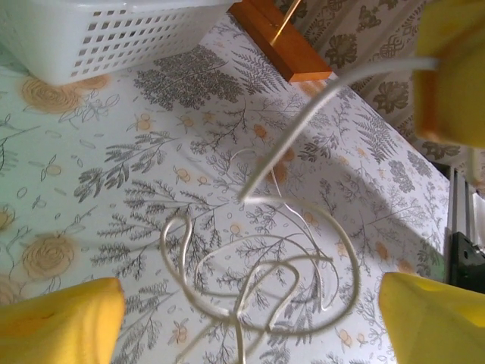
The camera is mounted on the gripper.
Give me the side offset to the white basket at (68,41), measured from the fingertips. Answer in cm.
left: 12.4 centimetres
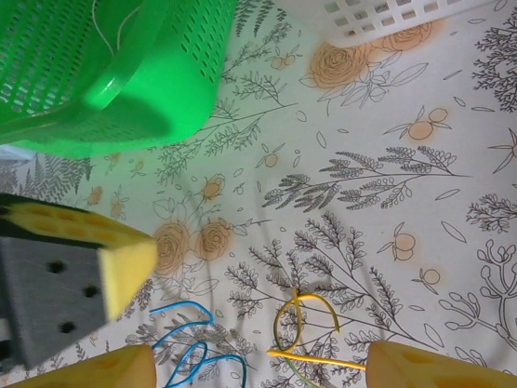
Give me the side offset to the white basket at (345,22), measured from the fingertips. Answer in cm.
right: 4.7 centimetres
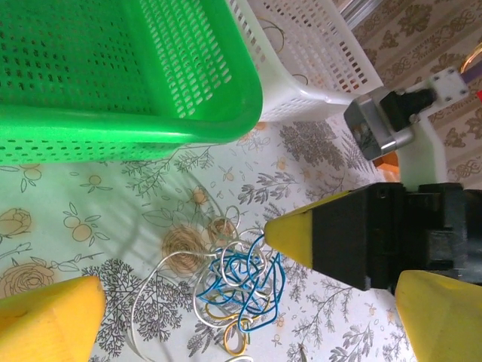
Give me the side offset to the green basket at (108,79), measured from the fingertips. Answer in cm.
left: 12.7 centimetres
